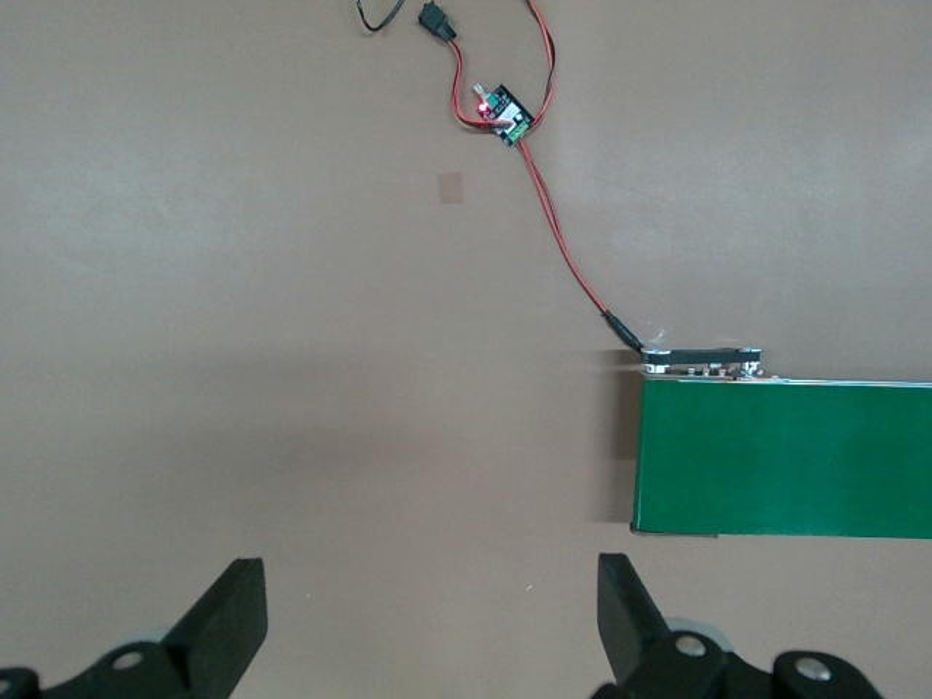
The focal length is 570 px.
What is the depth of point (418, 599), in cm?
63.0
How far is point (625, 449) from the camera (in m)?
0.599
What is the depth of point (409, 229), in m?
0.572
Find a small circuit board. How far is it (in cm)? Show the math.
Position in the image: (500, 105)
Opposite edges: (477, 85), (523, 134)
Apparent size = sqrt((523 - 477)**2 + (134 - 85)**2) = 67 px
Real size ~ 6.7 cm
Distance = focal length * real size / apparent size = 570 * 6.7 / 67 = 57.0 cm
